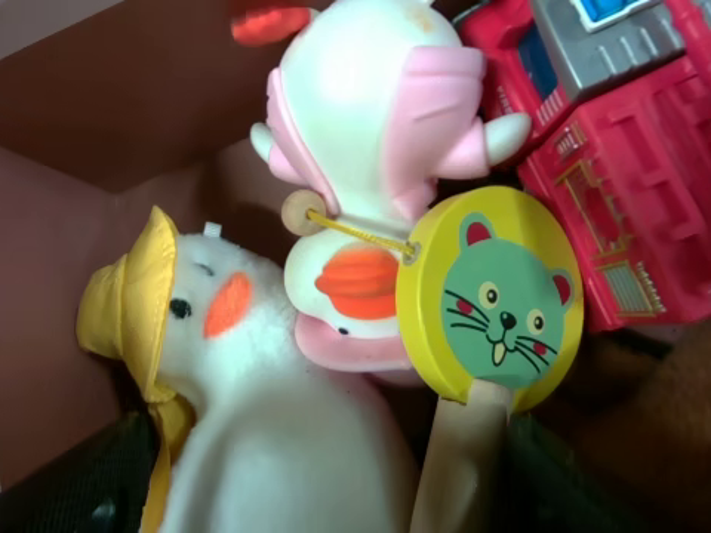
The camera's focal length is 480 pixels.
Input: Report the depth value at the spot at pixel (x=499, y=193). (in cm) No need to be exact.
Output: 11cm
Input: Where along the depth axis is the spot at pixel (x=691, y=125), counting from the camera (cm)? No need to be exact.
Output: 9cm
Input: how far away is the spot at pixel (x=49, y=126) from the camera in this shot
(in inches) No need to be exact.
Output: 5in
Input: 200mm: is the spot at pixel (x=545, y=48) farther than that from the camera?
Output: no
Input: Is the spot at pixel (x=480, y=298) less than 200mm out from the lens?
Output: yes
